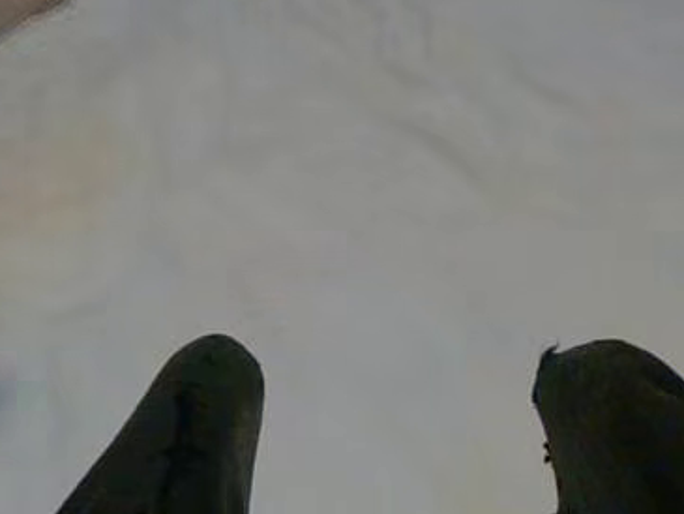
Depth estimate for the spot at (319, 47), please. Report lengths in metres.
0.661 m
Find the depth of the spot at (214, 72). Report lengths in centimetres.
62.6 cm
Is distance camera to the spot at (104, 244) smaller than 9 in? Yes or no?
No
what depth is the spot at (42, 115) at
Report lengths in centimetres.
57.6 cm
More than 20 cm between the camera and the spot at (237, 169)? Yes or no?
Yes
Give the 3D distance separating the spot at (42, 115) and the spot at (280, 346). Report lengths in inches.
13.0 in
